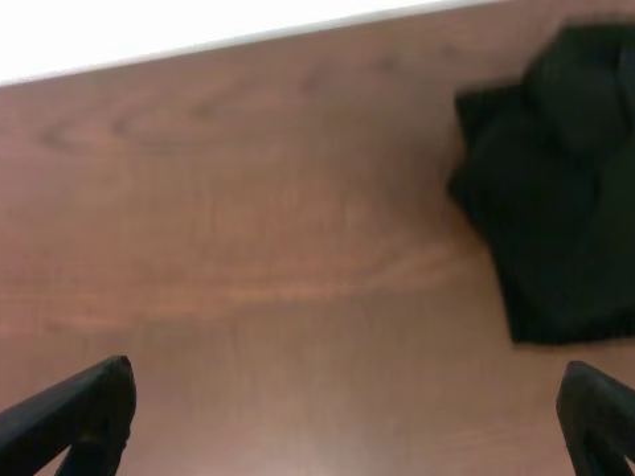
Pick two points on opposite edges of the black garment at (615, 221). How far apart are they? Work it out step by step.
Physical size ~ 25.3 cm
Edges: (598, 25), (625, 334)
Apparent size = sqrt((625 - 598)**2 + (334 - 25)**2) = 310 px
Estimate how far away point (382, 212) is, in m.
0.444
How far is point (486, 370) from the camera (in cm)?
37.7
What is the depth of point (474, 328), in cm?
39.2
